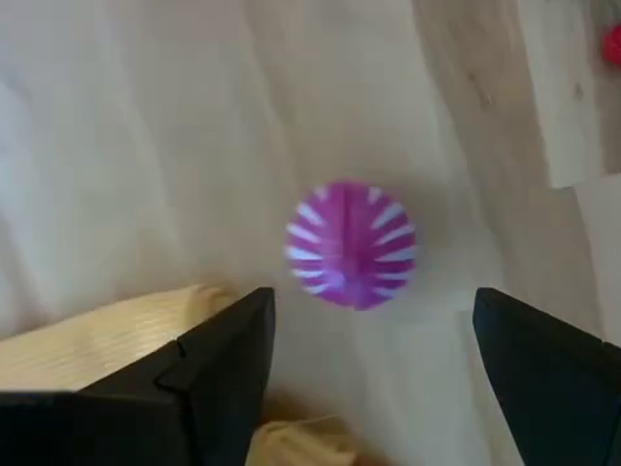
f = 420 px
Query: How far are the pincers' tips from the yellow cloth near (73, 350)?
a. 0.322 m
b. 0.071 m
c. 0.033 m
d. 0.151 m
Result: d
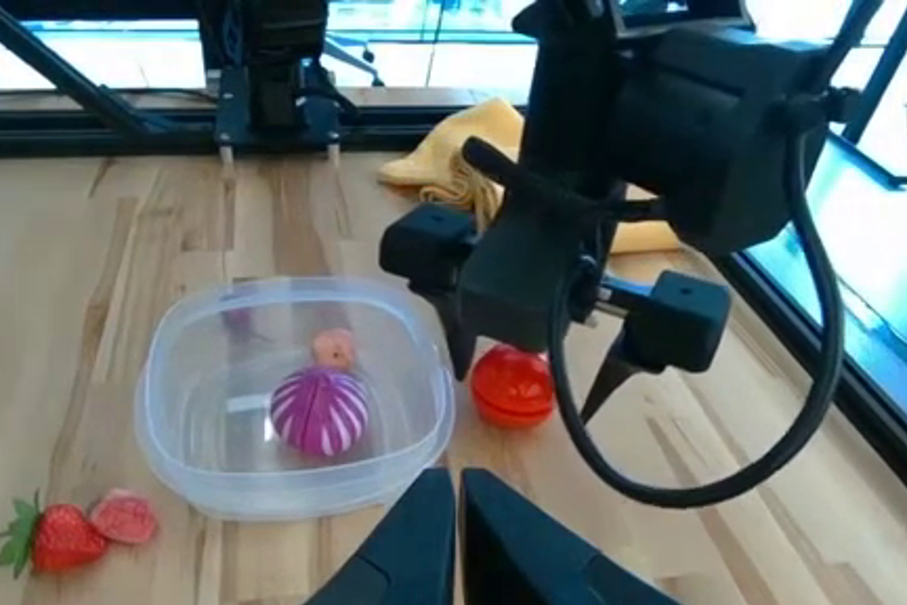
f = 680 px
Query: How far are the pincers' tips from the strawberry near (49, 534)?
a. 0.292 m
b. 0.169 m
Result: a
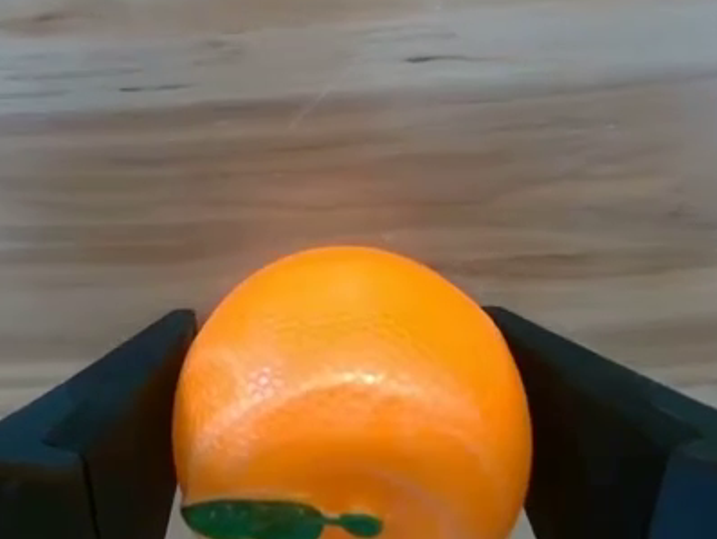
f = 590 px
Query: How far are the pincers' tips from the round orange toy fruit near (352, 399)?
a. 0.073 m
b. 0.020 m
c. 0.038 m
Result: c
